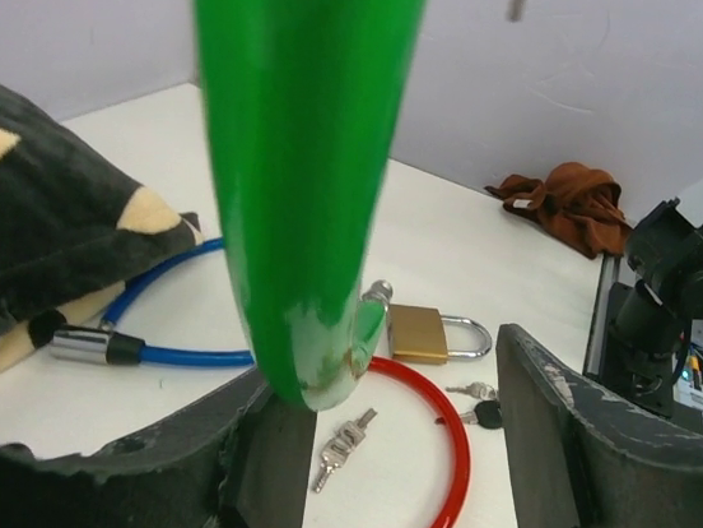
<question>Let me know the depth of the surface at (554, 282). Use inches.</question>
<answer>Roughly 24.7 in.</answer>
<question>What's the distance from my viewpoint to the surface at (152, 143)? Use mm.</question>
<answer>Roughly 746 mm.</answer>
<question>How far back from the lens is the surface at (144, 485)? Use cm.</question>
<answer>Roughly 5.2 cm.</answer>
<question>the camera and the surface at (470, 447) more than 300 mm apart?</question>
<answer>Yep.</answer>
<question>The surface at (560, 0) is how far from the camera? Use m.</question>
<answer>Roughly 0.696 m.</answer>
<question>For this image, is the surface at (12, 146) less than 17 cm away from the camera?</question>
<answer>Nope.</answer>
